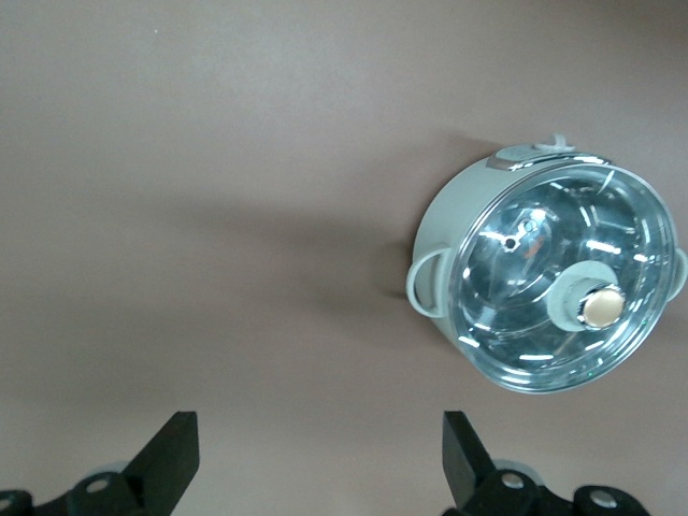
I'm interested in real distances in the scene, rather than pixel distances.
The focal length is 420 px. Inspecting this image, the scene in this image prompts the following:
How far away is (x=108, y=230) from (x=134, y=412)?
23.4 cm

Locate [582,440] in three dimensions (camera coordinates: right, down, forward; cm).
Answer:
(36.8, 27.8, 64.7)

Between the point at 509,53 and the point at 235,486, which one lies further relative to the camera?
the point at 235,486

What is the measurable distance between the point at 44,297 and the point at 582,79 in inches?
26.29

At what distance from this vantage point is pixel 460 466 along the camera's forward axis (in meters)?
0.125

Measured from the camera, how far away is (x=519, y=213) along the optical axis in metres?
0.455

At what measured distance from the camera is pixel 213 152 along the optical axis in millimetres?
449

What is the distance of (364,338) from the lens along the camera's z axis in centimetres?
54.0

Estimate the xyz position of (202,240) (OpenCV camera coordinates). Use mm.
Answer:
(-165, -26, 474)

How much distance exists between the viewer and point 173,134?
1.439ft

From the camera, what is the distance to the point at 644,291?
438mm

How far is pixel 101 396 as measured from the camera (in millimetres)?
510

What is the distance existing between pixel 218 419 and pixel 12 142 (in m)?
0.390

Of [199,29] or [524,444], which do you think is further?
[524,444]

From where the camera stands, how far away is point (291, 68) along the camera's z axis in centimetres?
43.7

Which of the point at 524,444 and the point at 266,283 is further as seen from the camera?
the point at 524,444

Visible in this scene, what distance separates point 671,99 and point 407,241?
0.367m

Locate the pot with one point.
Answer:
(555, 281)
